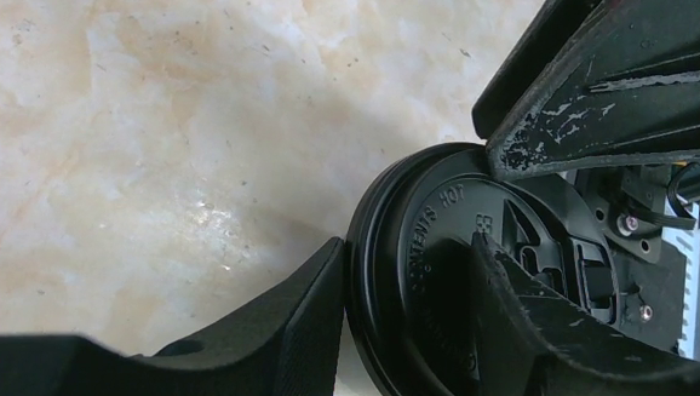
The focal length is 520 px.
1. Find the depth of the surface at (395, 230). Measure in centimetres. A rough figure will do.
I'd say 14 cm.
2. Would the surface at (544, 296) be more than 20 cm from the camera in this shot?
Nope.
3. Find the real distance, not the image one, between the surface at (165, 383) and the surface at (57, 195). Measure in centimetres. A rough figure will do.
About 18 cm, straight-line.
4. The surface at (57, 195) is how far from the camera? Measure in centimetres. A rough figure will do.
Depth: 20 cm.
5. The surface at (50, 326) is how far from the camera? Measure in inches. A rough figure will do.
I'd estimate 7 in.
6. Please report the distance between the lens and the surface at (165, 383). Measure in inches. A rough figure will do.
Estimated at 2 in.
